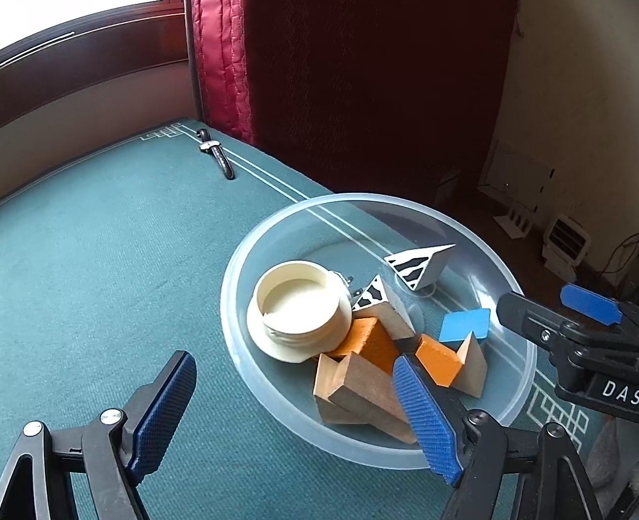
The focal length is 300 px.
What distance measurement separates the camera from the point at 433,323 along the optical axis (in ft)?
0.707

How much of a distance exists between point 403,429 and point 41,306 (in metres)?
0.295

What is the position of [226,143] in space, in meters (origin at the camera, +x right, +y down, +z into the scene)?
(-0.137, -0.178, 0.417)

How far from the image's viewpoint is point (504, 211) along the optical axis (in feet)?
5.690

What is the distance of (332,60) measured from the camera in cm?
42.1

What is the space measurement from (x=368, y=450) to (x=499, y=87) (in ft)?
6.089

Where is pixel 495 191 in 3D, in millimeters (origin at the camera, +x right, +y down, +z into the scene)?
(1202, -470, 1753)

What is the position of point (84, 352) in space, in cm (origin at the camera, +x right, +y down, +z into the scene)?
(-16.7, 6.5, 16.0)

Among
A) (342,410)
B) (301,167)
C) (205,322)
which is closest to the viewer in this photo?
(342,410)

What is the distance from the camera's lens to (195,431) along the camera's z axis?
0.141m

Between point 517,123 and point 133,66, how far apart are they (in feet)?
6.348

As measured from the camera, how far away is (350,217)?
0.919 ft

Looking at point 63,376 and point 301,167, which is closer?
point 63,376

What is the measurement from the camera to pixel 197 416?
14.7cm

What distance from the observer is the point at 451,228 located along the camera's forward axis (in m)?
0.258

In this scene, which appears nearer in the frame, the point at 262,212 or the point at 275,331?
the point at 275,331

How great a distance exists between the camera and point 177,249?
246 mm

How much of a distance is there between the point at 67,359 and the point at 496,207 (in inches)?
85.31

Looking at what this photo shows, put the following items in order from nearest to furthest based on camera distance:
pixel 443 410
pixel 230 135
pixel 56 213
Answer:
pixel 443 410 < pixel 56 213 < pixel 230 135

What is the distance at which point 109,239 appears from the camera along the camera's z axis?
246mm

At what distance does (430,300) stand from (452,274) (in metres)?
0.044

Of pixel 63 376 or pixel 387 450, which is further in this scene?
pixel 63 376

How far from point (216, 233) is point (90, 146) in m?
0.418
